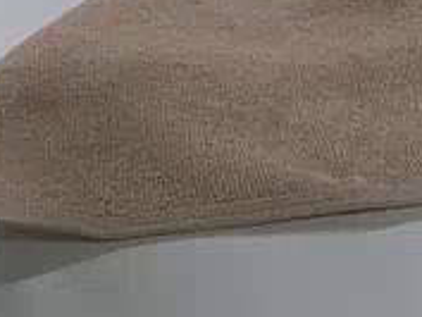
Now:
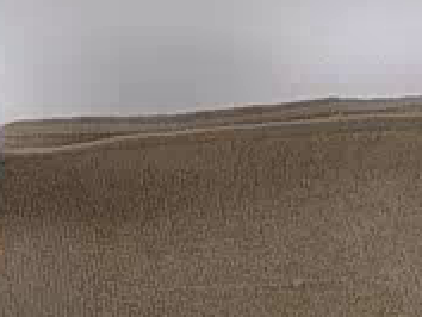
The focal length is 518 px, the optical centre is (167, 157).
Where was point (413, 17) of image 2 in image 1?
out of view
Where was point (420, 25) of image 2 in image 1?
out of view
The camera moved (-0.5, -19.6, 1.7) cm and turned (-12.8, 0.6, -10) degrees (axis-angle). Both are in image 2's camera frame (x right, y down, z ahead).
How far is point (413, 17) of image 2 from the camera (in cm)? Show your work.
Match in image 1: out of view, so can't triangulate
Depth by eye ~ 32.5 cm
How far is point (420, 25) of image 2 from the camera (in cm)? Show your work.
Match in image 1: out of view, so can't triangulate
Depth by eye ~ 32.3 cm
